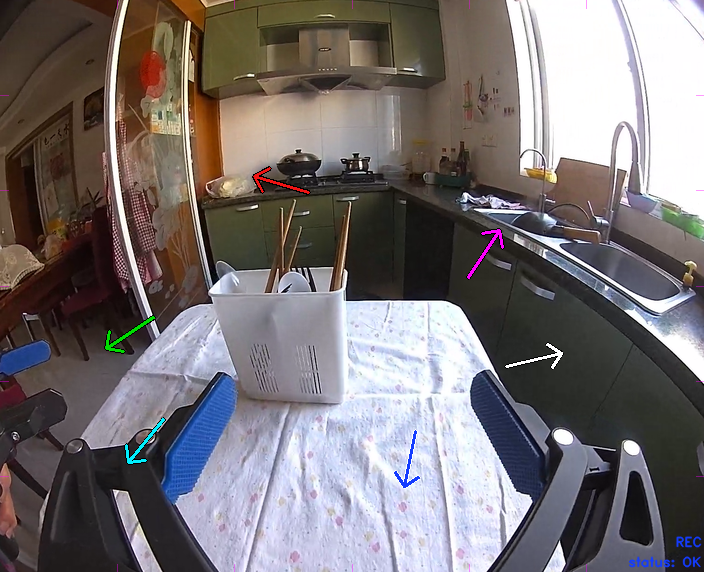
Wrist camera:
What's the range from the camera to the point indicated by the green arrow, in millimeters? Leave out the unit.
1517

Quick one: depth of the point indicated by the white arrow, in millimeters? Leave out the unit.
505

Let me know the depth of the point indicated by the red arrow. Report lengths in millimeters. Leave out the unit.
2167

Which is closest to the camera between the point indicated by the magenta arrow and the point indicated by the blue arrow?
point indicated by the blue arrow

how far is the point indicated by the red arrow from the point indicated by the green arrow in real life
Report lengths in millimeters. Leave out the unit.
1798

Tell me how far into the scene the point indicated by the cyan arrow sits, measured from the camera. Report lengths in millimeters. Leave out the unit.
49

